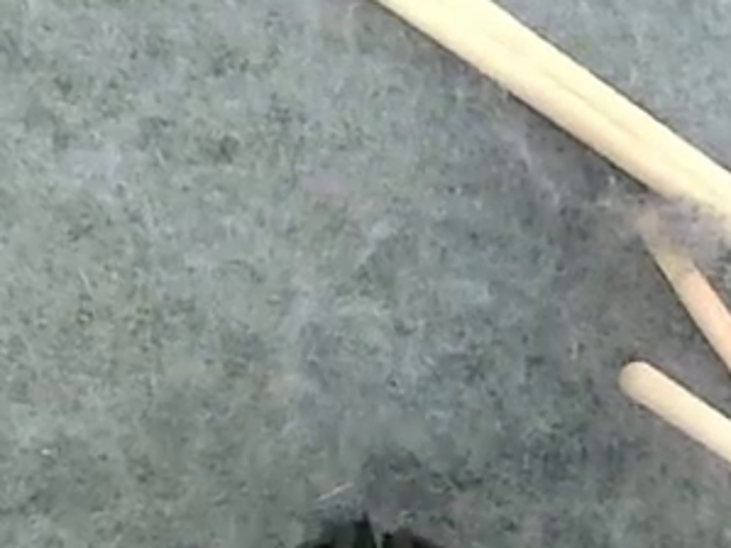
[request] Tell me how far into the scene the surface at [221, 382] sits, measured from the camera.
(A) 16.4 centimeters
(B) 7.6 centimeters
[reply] (A) 16.4 centimeters
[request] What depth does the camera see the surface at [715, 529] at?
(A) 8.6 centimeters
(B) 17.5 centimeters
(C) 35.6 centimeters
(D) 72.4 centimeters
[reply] (B) 17.5 centimeters
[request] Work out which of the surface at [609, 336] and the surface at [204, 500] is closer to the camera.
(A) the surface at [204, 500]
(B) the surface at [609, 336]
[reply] (A) the surface at [204, 500]
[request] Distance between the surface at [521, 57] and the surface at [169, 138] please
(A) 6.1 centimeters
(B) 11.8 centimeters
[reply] (A) 6.1 centimeters
